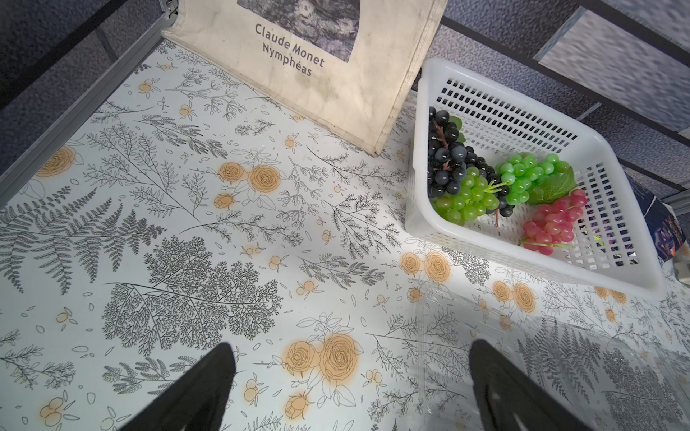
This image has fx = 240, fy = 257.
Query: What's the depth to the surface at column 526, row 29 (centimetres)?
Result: Looks like 39.1 cm.
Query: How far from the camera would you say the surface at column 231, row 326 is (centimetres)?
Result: Depth: 24.4 cm.
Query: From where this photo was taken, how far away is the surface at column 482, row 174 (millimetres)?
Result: Maybe 358 mm.
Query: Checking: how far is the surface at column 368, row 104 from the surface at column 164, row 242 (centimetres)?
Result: 30.1 cm or so.
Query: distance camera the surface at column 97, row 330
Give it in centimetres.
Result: Roughly 21.4 cm from the viewpoint.
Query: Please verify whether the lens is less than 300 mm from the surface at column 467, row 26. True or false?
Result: False.
